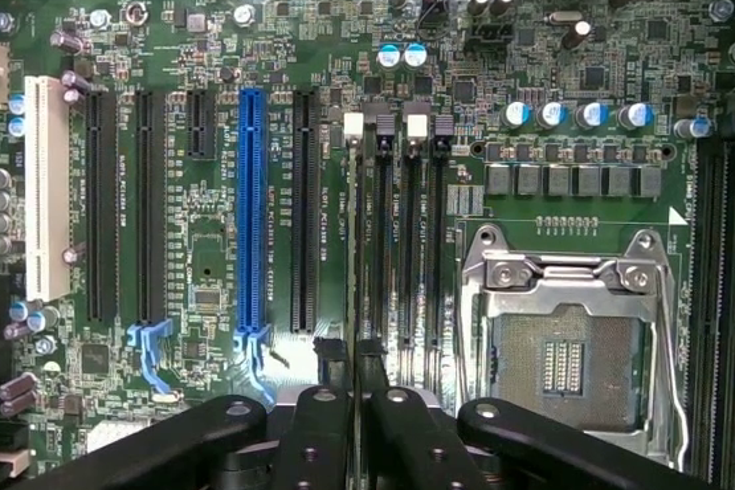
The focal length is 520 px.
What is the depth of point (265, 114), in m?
0.199
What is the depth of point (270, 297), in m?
0.204
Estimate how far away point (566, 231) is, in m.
0.192
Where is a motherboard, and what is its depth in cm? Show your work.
Pixel: (454, 179)
Edges: (9, 218), (694, 208)
Span in pixels = sqrt((694 - 9)^2 + (218 - 208)^2) = 685 px
Actual span: about 26.6 cm
Depth = focal length * actual span / span in pixels = 520 * 26.6 / 685 = 20.2 cm
